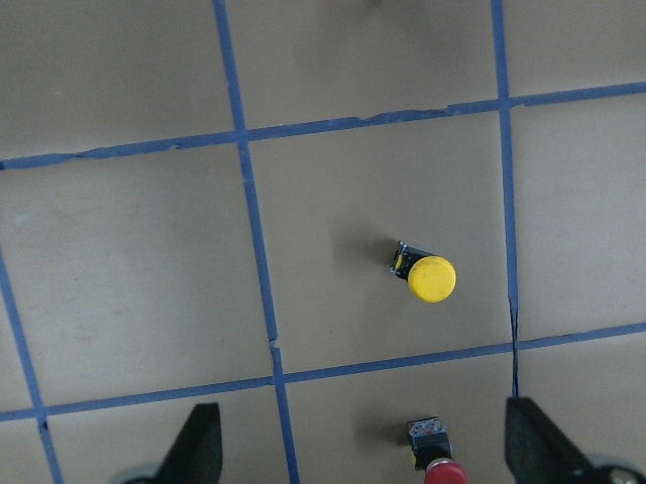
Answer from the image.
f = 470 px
Work out how far pixel <524, 166> is from the camera's viewpoint. Report lengths in mm.

The z-distance from the camera to pixel <524, 166> is 432 mm.

How far is pixel <489, 401> from where the picture was taken? Report lengths in mm.

From the lens, pixel <489, 401> is about 486 mm away.

Depth reading at pixel <322, 159>? Report lengths in mm.

Pixel <322, 159> lies at roughly 422 mm from the camera.

Report the point-to-point distance between pixel <524, 166> and pixel <322, 159>. Report lengths in mm.

As the crow flies, pixel <524, 166> to pixel <322, 159> is 187 mm.

Say the depth of pixel <541, 98>. Report lengths in mm.

Pixel <541, 98> lies at roughly 418 mm from the camera.

depth from camera for pixel <624, 56>
Report lengths in mm.

The distance from the camera to pixel <624, 56> is 412 mm.

